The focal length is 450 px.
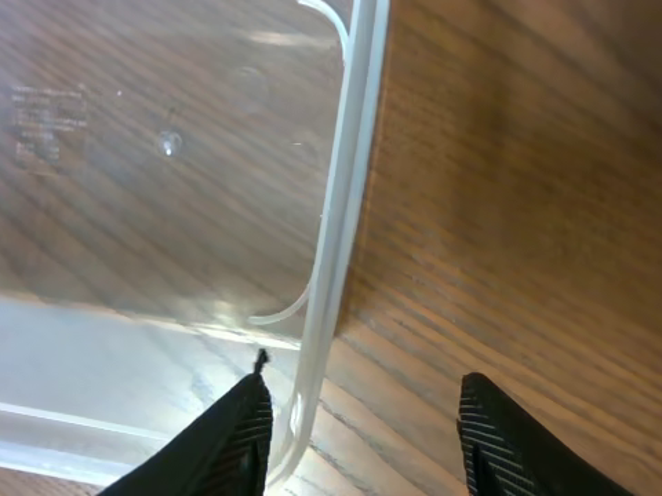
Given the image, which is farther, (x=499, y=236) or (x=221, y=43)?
(x=221, y=43)

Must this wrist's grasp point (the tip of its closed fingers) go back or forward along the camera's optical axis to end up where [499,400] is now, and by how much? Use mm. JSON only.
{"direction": "back", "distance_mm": 18}

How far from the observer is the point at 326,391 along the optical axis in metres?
0.197

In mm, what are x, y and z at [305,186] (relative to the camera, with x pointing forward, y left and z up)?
(199, 11, 27)

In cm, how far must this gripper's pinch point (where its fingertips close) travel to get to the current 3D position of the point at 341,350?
10.2

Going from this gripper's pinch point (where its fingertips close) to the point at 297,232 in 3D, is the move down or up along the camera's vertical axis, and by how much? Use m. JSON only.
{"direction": "up", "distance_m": 0.041}

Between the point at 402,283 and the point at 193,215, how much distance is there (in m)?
0.099

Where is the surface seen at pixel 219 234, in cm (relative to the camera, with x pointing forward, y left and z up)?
(20.6, 5.0, 0.6)

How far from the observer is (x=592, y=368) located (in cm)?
17.8

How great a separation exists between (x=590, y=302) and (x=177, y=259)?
0.595ft

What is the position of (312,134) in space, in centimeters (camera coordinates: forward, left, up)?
(19.9, 0.8, 5.0)

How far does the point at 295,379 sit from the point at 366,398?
32 millimetres

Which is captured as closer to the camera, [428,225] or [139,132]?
[428,225]

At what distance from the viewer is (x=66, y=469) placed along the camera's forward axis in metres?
0.217

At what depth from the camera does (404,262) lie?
191 mm

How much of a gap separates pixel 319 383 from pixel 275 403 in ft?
0.071

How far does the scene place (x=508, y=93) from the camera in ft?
0.606

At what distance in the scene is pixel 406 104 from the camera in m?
0.192

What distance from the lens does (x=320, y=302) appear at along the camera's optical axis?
0.198 m

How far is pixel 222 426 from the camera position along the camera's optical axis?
71 mm

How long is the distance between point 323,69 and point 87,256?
14.0 cm

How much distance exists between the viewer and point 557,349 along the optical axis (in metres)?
0.180

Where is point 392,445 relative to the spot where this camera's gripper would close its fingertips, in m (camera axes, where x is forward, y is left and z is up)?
(0.097, -0.020, -0.051)

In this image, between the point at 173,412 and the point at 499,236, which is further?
the point at 173,412
